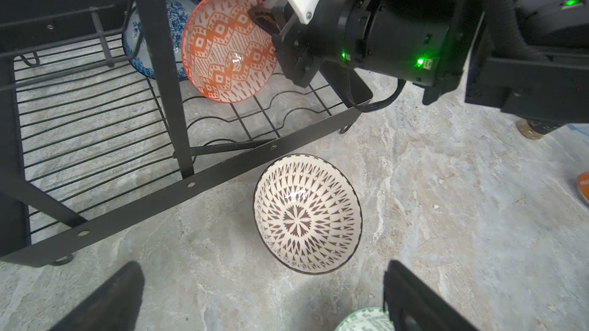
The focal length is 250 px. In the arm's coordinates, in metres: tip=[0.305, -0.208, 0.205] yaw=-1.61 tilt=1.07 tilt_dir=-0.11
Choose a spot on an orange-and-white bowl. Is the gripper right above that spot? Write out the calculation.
Orange-and-white bowl: pixel (227, 50)
Where the gripper would land: (236, 300)
Offset right in the picture ~ -0.028 m
Offset up in the picture ~ 0.244 m
Picture right, in the arm's axes = (cos(yaw), sin(yaw)) = (cos(-1.61), sin(-1.61)) = (-0.039, -0.999)
Picture up, in the arm's axes = (-sin(yaw), cos(yaw)) = (0.999, -0.039)
Move = offset right * picture right + offset up * picture up = -0.028 * (-0.039, -0.999) + 0.244 * (0.999, -0.039) = (0.245, 0.018) m
Goal = tip + move = (0.305, -0.208) + (0.245, 0.018) = (0.550, -0.190) m
Length of the move = sqrt(0.245**2 + 0.018**2) = 0.246 m
Lined up (within 0.02 m)? 0.246 >= 0.02, so no
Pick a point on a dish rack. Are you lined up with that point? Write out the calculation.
Dish rack: pixel (221, 169)
Where the gripper would land: (236, 300)
Offset right in the picture ~ -0.024 m
Offset up in the picture ~ 0.108 m
Picture right, in the arm's axes = (cos(yaw), sin(yaw)) = (cos(-1.61), sin(-1.61)) = (-0.039, -0.999)
Picture up, in the arm's axes = (-sin(yaw), cos(yaw)) = (0.999, -0.039)
Move = offset right * picture right + offset up * picture up = -0.024 * (-0.039, -0.999) + 0.108 * (0.999, -0.039) = (0.109, 0.020) m
Goal = tip + move = (0.305, -0.208) + (0.109, 0.020) = (0.414, -0.188) m
Length of the move = sqrt(0.109**2 + 0.020**2) = 0.111 m
Lined up (within 0.02 m)? 0.111 >= 0.02, so no
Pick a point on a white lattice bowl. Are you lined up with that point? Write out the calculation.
White lattice bowl: pixel (306, 212)
Where the gripper would land: (236, 300)
Offset right in the picture ~ 0.078 m
Offset up in the picture ~ 0.081 m
Picture right, in the arm's axes = (cos(yaw), sin(yaw)) = (cos(-1.61), sin(-1.61)) = (-0.039, -0.999)
Picture up, in the arm's axes = (-sin(yaw), cos(yaw)) = (0.999, -0.039)
Move = offset right * picture right + offset up * picture up = 0.078 * (-0.039, -0.999) + 0.081 * (0.999, -0.039) = (0.078, -0.081) m
Goal = tip + move = (0.305, -0.208) + (0.078, -0.081) = (0.383, -0.289) m
Length of the move = sqrt(0.078**2 + (-0.081)**2) = 0.112 m
Lined up (within 0.02 m)? 0.112 >= 0.02, so no
